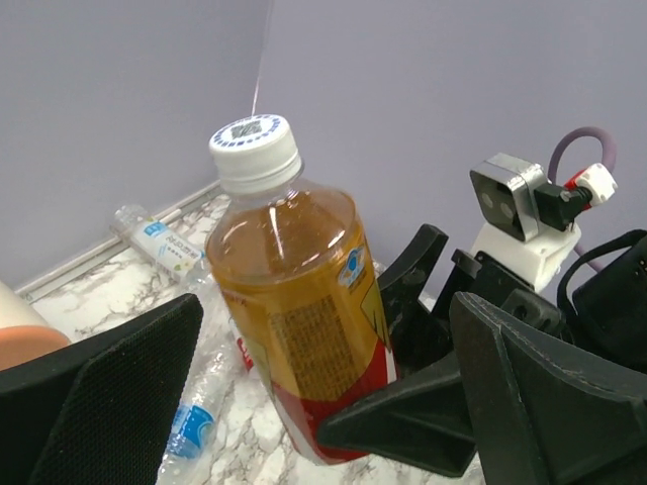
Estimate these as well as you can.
| z offset the point at (60, 149) from the bottle at (302, 304) | 42.4 centimeters |
| spatial distance the point at (414, 170) to the bottle at (302, 304) | 66.5 centimeters |
| real distance the point at (60, 149) to the point at (1, 397) | 62.0 centimeters |
| lens-to-point at (198, 274) distance | 69.6 centimeters |
| distance from the point at (273, 310) to the point at (198, 274) | 55.9 centimeters |
